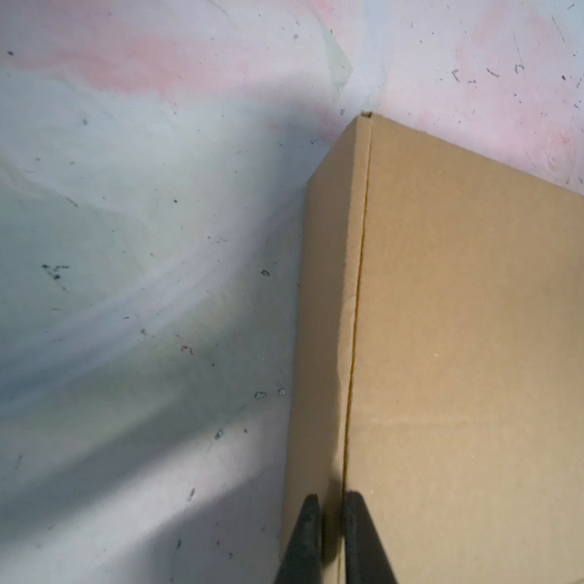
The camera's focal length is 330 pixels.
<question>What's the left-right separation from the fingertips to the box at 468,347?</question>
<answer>5.4 centimetres right</answer>
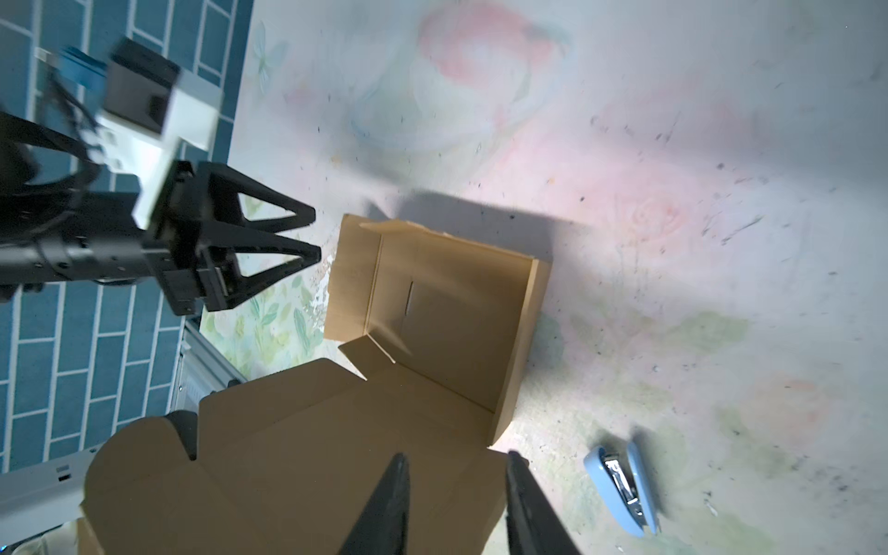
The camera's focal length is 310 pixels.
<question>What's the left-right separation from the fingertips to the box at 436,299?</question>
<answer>1.3 centimetres left</answer>
